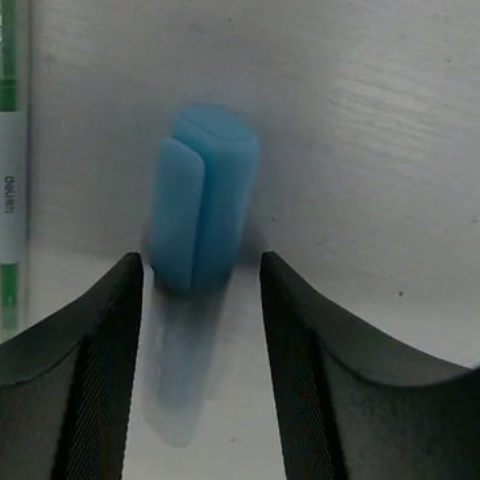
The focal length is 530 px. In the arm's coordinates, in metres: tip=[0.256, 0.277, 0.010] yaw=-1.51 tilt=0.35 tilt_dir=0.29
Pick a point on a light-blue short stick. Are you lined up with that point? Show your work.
Light-blue short stick: at (204, 197)
Spot straight below the gripper: (202, 253)
Gap right in the picture ≈ 0.001 m
Gap up in the picture ≈ 0.024 m
Picture right, in the arm's axes = (cos(yaw), sin(yaw)) = (cos(-1.51), sin(-1.51)) = (0.061, -0.998)
Picture up, in the arm's axes = (-sin(yaw), cos(yaw)) = (0.998, 0.061)
Move = gap right × picture right + gap up × picture up = 0.001 × (0.061, -0.998) + 0.024 × (0.998, 0.061) = (0.024, 0.000) m
Target = tip + move = (0.256, 0.277) + (0.024, 0.000) = (0.280, 0.277) m
Distance to move = √(0.024² + 0.000²) = 0.024 m
Lined up (within 0.02 m)? 0.024 ≥ 0.02, so no
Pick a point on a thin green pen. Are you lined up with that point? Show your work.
Thin green pen: at (5, 103)
Spot straight below the gripper: (202, 253)
Gap right in the picture ≈ -0.045 m
Gap up in the picture ≈ 0.047 m
Picture right, in the arm's axes = (cos(yaw), sin(yaw)) = (cos(-1.51), sin(-1.51)) = (0.061, -0.998)
Picture up, in the arm's axes = (-sin(yaw), cos(yaw)) = (0.998, 0.061)
Move = gap right × picture right + gap up × picture up = -0.045 × (0.061, -0.998) + 0.047 × (0.998, 0.061) = (0.044, 0.048) m
Target = tip + move = (0.256, 0.277) + (0.044, 0.048) = (0.300, 0.325) m
Distance to move = √(0.044² + 0.048²) = 0.065 m
Lined up (within 0.02 m)? 0.065 ≥ 0.02, so no
